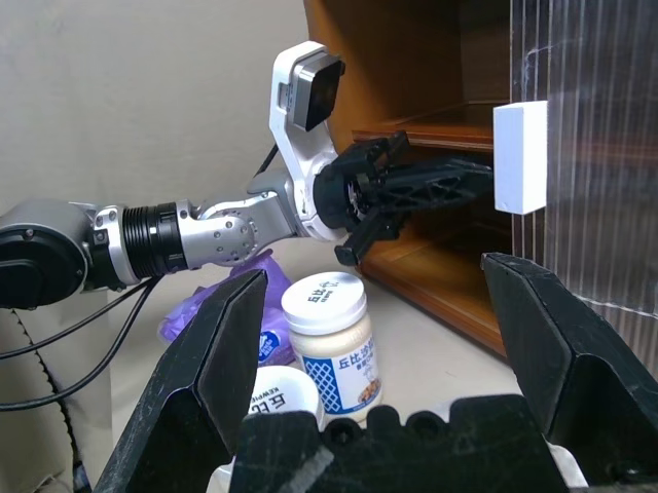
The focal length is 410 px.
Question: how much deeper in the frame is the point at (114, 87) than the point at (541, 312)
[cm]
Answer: 69.7

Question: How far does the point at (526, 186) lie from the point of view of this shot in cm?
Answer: 21.1

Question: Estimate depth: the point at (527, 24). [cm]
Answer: 20.7

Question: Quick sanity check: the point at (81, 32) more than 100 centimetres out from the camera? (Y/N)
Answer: N

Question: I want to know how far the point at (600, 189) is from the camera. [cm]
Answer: 20.1

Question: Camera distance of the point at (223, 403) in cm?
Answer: 7.4

